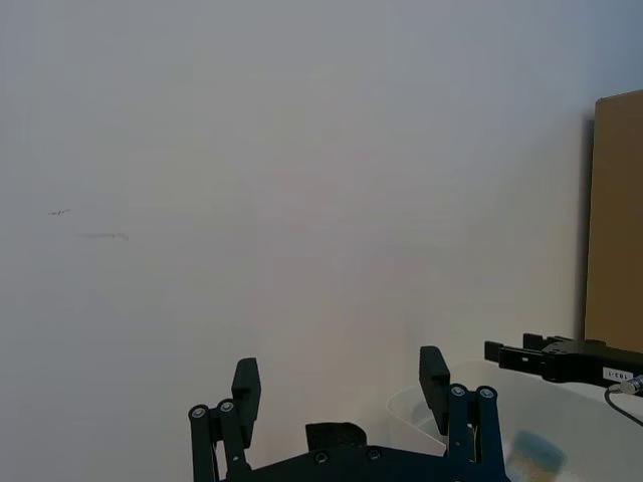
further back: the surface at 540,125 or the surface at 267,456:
The surface at 540,125
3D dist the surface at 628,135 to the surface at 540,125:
17 cm
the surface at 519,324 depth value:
72 cm
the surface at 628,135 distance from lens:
71 cm
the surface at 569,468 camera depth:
48 cm
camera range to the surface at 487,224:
64 cm
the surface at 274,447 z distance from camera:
45 cm
